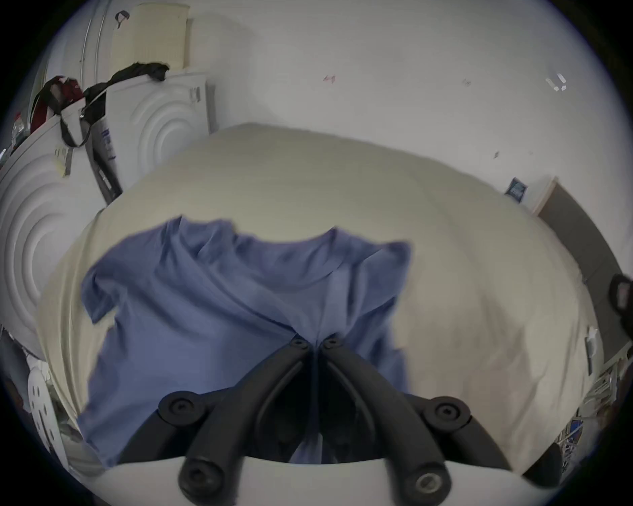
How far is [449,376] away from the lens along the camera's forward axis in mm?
148

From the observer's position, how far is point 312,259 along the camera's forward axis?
0.740 ft

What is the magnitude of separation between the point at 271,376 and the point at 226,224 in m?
0.237

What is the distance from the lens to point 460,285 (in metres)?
0.232

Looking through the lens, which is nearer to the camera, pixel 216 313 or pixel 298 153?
pixel 216 313

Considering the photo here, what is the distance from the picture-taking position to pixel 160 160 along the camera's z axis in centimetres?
52.6

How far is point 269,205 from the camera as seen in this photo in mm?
306

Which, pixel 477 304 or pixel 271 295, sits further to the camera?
pixel 477 304

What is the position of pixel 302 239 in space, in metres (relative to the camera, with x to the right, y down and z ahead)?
(-0.019, -0.018, 0.256)

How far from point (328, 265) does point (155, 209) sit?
34.6 cm

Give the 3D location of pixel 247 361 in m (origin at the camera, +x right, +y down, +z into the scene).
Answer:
(-0.061, 0.097, 0.144)

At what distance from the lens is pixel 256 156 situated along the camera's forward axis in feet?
1.473

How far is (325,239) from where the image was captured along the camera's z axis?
250 millimetres

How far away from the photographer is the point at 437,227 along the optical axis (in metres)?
0.323

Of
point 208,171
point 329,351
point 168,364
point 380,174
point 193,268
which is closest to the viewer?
point 329,351

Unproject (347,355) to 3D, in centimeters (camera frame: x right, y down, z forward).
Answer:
(1.4, 4.9, 8.1)

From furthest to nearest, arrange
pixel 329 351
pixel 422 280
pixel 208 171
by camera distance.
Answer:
pixel 208 171 > pixel 422 280 > pixel 329 351

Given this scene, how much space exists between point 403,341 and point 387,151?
0.728 metres

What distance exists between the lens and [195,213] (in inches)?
10.91

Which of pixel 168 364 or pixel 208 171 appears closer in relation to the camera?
pixel 168 364

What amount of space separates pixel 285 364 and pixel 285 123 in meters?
1.039

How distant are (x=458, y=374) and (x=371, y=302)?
0.144 metres

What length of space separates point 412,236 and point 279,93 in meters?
0.924
